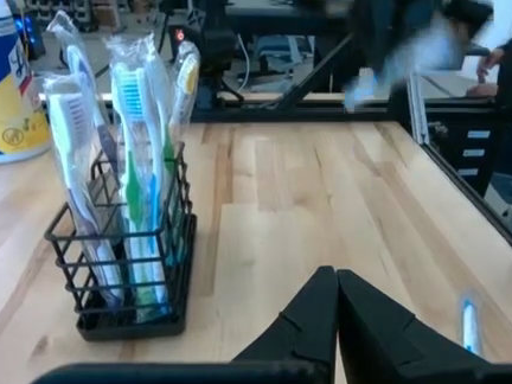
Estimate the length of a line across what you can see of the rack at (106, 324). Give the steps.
True size ≈ 13.3 cm
Edge pixels: (114, 174), (133, 338)
Apparent size = √((133 - 114)² + (338 - 174)²) = 165 px
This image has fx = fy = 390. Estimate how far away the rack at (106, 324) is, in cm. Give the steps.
Depth = focal length · true size / apparent size = 390 · 13.3 / 165 = 31.4 cm
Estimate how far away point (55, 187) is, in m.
0.496
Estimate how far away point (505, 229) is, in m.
0.452
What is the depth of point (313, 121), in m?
0.724
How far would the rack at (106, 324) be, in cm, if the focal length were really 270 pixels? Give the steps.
Depth = focal length · true size / apparent size = 270 · 13.3 / 165 = 21.8 cm
